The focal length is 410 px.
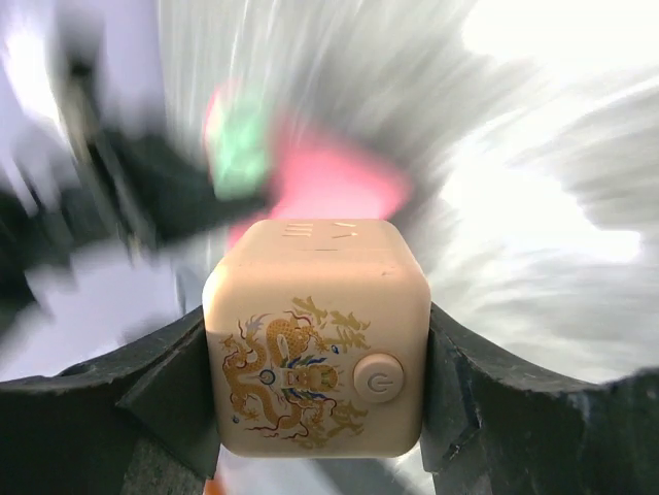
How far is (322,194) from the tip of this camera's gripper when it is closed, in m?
0.14

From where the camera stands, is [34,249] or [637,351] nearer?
[637,351]

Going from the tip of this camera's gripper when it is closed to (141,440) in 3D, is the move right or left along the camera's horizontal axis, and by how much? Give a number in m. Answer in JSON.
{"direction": "left", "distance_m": 0.031}

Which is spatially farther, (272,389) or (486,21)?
(486,21)

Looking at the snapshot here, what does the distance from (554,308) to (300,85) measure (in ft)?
0.88

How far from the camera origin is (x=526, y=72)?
20.7cm

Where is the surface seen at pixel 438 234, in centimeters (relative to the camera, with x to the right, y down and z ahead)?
(6.8, -0.7, 27.5)

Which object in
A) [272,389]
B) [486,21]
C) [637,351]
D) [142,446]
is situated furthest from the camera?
[486,21]

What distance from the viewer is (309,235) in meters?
0.12

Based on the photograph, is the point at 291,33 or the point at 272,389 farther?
the point at 291,33

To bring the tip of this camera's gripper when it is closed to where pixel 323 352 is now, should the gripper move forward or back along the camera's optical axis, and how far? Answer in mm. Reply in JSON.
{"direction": "back", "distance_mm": 56}

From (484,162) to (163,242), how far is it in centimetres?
21.3

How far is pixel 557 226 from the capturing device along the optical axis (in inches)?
8.39

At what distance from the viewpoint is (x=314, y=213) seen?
0.921ft

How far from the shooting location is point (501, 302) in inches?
9.80

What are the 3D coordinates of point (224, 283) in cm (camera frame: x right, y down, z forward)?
(-2.6, 0.9, 9.3)

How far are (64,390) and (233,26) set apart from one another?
44.7 centimetres

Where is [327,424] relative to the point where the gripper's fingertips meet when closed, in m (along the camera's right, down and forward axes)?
(0.003, 0.025, -0.052)

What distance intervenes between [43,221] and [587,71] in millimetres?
342

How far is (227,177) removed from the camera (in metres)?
0.24

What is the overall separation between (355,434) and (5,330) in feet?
1.02

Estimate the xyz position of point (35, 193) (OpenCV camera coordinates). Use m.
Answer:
(-0.209, -0.036, 0.277)

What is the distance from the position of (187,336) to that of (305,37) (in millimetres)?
308

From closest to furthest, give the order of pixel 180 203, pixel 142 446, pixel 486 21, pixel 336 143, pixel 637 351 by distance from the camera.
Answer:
pixel 142 446
pixel 637 351
pixel 486 21
pixel 180 203
pixel 336 143

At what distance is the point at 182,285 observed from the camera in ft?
2.54

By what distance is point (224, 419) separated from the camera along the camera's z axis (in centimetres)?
10.0

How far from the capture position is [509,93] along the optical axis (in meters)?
0.22
